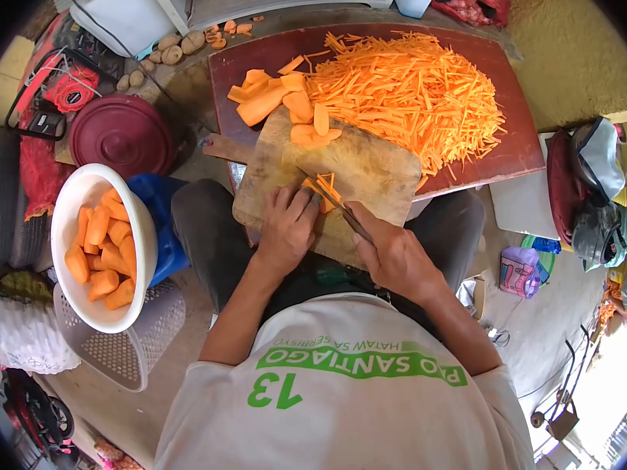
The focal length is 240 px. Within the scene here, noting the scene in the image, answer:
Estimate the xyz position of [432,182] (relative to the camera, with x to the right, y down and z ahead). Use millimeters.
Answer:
(239, -108, 436)

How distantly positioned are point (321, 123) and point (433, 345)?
38.1 cm

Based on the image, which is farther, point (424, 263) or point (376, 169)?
point (376, 169)

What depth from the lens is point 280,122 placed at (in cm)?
38.5

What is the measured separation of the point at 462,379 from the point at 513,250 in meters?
1.027

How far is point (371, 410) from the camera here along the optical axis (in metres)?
0.165

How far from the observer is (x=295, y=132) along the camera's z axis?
38.3 cm

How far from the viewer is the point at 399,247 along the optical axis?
0.286 meters

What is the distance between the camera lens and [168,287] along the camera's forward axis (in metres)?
0.791

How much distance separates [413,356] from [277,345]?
0.541 feet

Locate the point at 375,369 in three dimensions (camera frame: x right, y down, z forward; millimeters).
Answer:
(66, 142, 220)

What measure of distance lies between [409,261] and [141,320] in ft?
2.244

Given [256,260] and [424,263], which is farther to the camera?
[256,260]

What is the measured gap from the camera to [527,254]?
793mm

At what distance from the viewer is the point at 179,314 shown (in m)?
0.766

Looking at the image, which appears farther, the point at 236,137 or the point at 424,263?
the point at 236,137

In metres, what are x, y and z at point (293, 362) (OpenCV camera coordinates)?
(-0.023, 0.137, 0.232)

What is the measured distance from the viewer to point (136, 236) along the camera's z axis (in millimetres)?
340

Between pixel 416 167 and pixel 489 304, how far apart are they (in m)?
1.008

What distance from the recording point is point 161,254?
1.606 feet

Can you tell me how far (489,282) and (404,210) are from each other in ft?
3.024
